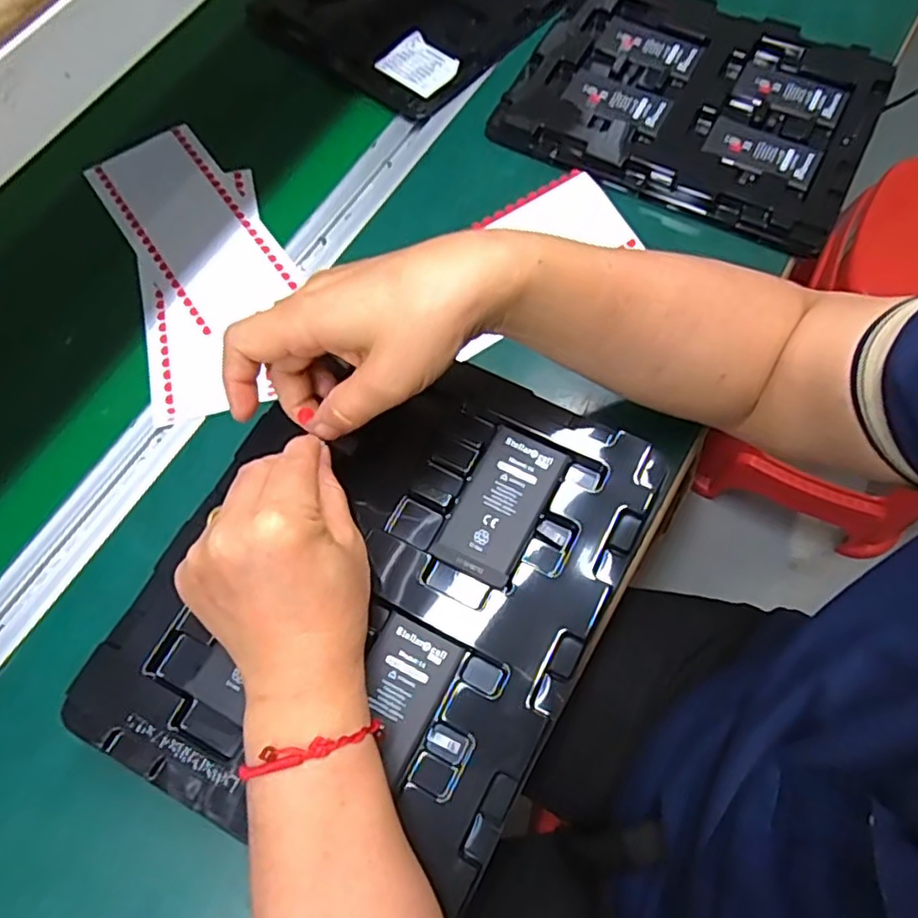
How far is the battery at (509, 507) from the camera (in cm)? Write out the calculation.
Edge pixels: (535, 439), (463, 572)
Actual span: about 8.4 cm
Span in the image = sqrt((535 - 463)^2 + (572 - 439)^2) = 151 px
Focal length: about 650 px
Distance = focal length * actual span / span in the image = 650 * 8.4 / 151 = 36.2 cm
